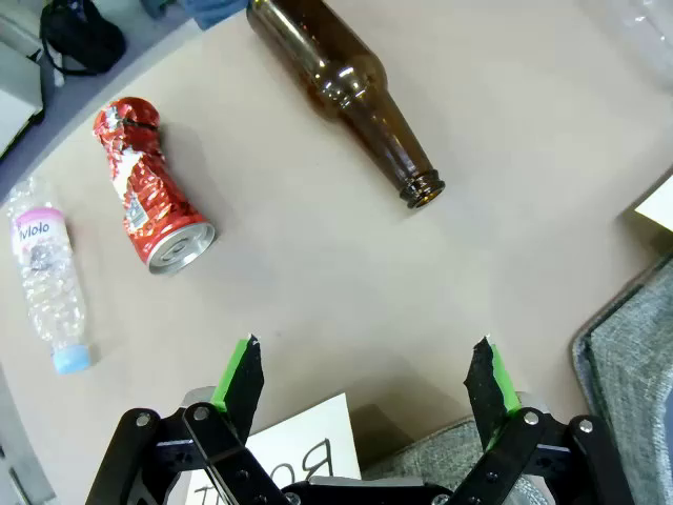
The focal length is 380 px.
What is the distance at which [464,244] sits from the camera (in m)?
0.23

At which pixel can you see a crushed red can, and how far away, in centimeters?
[148, 188], 22.6 centimeters

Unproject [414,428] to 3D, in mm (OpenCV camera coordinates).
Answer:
(51, 111, 227)

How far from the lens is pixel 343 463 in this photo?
0.18m

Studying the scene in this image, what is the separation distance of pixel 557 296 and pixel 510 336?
4.2cm

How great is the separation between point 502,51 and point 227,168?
0.740 feet

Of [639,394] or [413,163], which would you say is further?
[413,163]

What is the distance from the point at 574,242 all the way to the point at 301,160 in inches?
7.70

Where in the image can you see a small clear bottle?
[47,274]

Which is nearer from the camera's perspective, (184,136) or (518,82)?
(518,82)

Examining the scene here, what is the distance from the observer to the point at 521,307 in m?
0.22

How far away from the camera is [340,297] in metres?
0.24

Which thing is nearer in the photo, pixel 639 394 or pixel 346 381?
pixel 639 394

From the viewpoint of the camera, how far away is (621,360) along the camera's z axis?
6.13 inches

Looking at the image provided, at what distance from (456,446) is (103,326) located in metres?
0.28

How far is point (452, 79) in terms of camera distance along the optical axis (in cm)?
24.4

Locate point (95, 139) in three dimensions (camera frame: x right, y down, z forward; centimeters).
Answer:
(-22.6, -11.1, 29.4)

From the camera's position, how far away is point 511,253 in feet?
0.75

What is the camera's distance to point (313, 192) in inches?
9.96
